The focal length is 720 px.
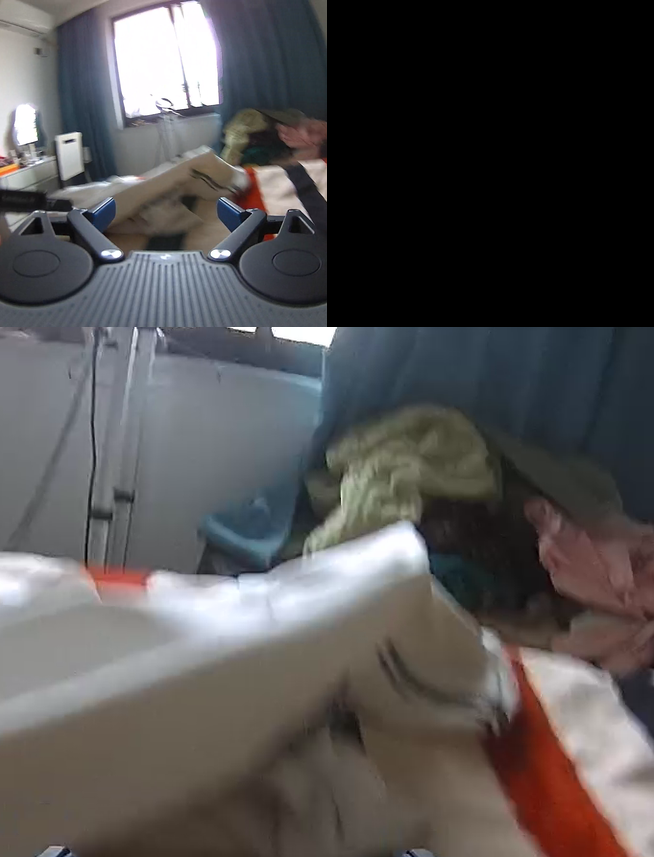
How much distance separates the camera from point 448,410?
1.80 m

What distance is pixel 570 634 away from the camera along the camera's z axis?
150.2cm

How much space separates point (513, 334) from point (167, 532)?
109.0 cm

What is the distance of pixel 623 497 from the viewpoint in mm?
2109

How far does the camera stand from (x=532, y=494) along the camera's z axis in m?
1.75

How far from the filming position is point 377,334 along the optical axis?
5.767 feet

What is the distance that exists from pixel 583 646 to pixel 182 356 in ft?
3.98

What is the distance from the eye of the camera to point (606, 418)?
201.4cm

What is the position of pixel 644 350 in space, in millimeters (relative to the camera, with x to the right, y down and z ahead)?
(969, -754, 1963)

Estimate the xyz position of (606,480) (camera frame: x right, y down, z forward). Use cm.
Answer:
(74.9, -31.3, 182.8)

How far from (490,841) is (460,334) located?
1.61 meters

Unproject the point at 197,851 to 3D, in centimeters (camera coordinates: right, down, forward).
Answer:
(-7.4, 15.0, 39.5)

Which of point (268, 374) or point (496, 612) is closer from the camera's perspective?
point (496, 612)

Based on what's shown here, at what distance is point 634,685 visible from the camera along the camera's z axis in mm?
852

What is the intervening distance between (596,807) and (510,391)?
1.55 metres

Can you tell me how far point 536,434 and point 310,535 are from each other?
0.77 metres

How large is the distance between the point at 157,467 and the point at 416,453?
0.66 m

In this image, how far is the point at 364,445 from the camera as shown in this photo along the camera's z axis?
5.712ft

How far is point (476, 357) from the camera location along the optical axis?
186.2cm
